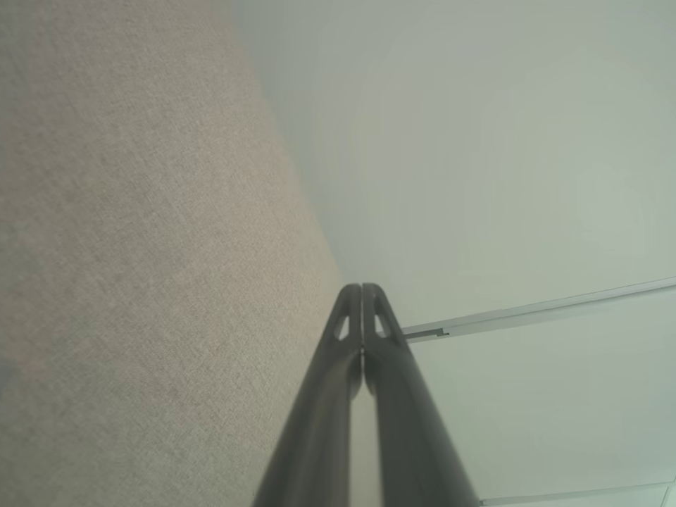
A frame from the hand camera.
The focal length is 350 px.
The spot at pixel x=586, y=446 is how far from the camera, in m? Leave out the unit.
1.068

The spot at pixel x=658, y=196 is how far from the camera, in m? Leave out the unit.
0.651

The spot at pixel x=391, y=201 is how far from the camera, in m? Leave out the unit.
0.751

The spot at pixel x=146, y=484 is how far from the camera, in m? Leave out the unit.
0.166

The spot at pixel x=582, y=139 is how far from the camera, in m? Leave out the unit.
0.627

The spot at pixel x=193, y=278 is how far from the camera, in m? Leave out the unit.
0.220

